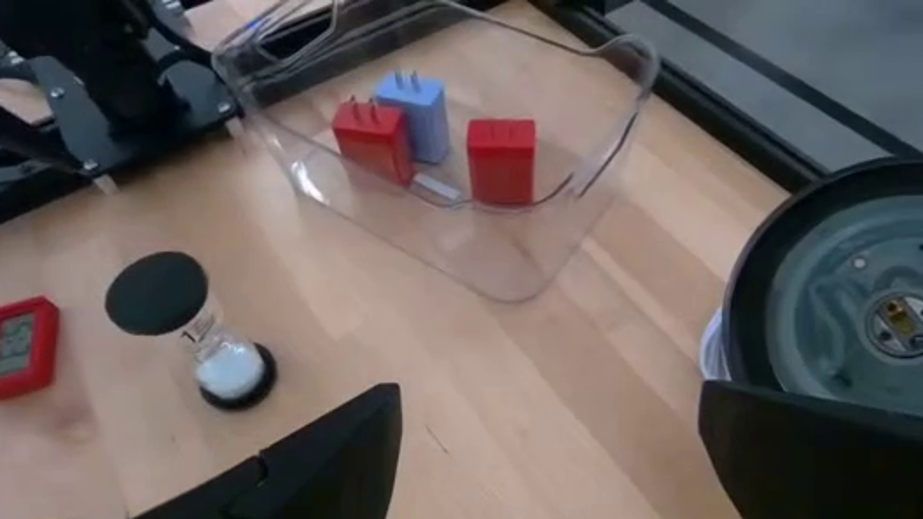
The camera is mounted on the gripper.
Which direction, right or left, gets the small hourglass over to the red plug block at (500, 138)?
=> Right
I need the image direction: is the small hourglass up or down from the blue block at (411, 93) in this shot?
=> Down
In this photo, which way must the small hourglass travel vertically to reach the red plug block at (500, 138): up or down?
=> Up
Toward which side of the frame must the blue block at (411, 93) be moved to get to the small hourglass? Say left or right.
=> Left
